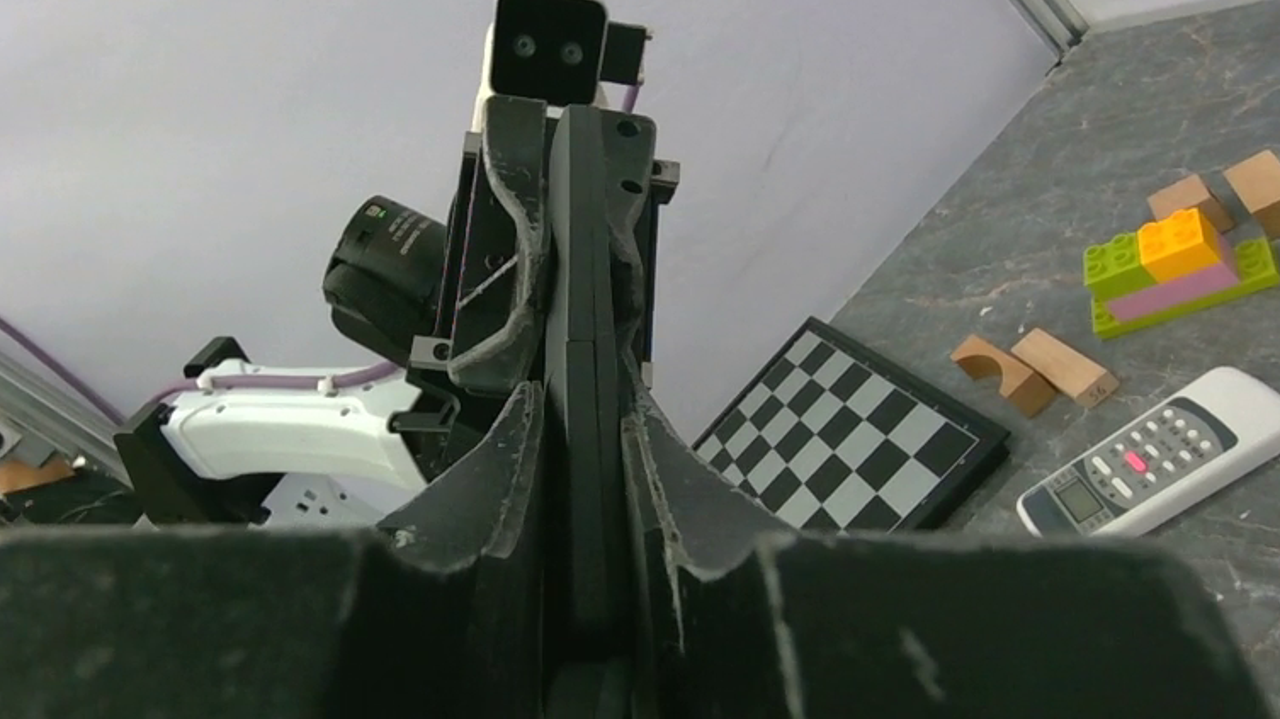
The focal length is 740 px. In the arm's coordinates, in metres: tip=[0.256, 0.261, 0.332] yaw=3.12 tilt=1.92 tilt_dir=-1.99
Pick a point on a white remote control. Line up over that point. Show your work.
White remote control: at (1226, 422)
Going straight down, the gripper lands: below the picture
Error right in the picture ≈ 0.132 m
Error up in the picture ≈ 0.186 m
Picture right, in the arm's axes = (cos(yaw), sin(yaw)) = (cos(3.12), sin(3.12)) = (-1.000, 0.022)
Picture up, in the arm's axes = (-sin(yaw), cos(yaw)) = (-0.022, -1.000)
Move = error right * picture right + error up * picture up = 0.132 * (-1.000, 0.022) + 0.186 * (-0.022, -1.000) = (-0.136, -0.183) m
New position = tip + move = (0.256, 0.261) + (-0.136, -0.183) = (0.120, 0.078) m
Length of the move = sqrt((-0.136)^2 + (-0.183)^2) = 0.228 m
Already lined up (within 0.02 m)? 0.228 >= 0.02, so no
